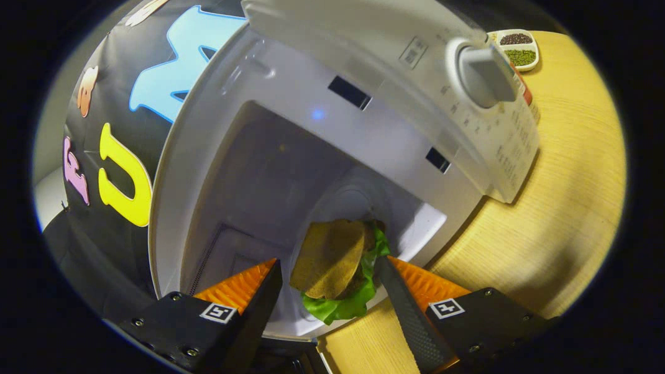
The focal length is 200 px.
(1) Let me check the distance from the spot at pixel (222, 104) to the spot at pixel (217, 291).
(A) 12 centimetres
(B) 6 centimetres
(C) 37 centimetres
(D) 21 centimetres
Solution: A
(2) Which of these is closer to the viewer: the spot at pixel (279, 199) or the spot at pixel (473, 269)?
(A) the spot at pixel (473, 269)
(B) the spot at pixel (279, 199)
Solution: A
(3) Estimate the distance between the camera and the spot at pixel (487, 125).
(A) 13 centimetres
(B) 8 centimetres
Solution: B
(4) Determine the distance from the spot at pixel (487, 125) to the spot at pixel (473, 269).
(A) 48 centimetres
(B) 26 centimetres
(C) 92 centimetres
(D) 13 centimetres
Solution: D
